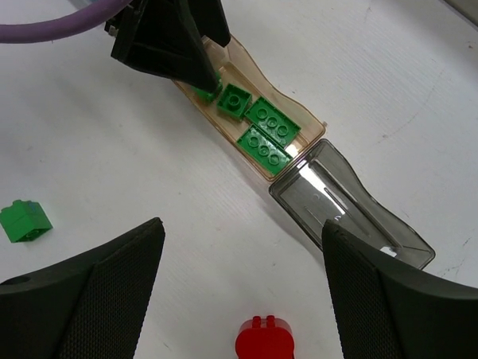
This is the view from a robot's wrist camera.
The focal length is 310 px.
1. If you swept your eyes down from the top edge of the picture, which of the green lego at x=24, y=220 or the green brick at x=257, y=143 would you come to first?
the green brick
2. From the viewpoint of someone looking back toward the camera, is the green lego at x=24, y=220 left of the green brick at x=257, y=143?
no
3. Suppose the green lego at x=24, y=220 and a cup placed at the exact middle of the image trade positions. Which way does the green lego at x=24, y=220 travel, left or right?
right
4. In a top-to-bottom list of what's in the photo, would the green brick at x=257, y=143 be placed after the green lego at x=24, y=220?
no
